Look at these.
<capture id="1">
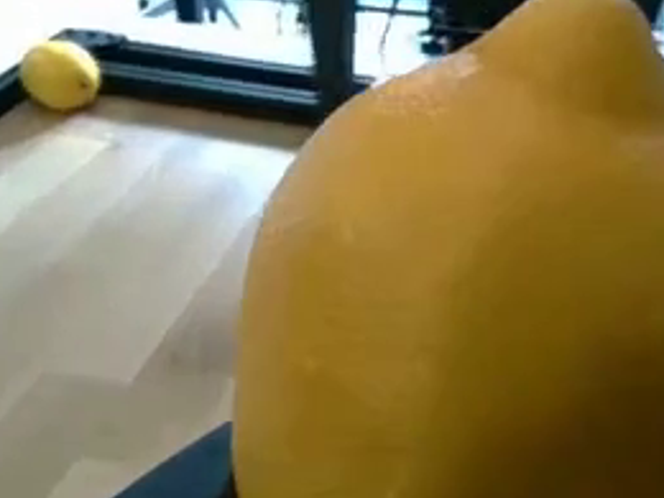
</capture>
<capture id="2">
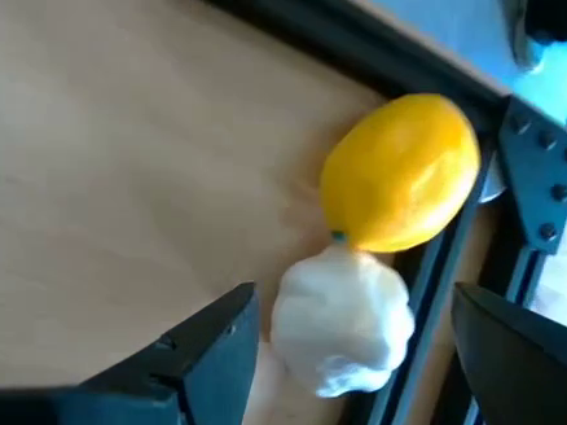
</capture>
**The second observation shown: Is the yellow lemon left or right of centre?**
right

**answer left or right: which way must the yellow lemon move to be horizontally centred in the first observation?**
right

